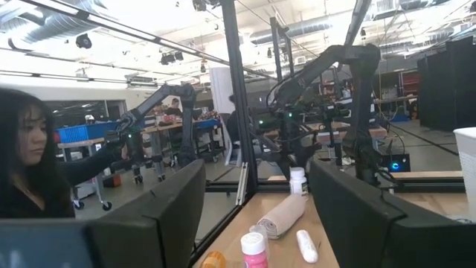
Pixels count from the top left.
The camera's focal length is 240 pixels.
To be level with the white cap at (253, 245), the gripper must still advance 19.1 cm.
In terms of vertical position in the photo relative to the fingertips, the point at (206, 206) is further down.
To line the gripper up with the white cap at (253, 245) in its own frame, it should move 1.5 cm right and 23.9 cm down.
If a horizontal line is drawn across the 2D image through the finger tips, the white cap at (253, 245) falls below it.
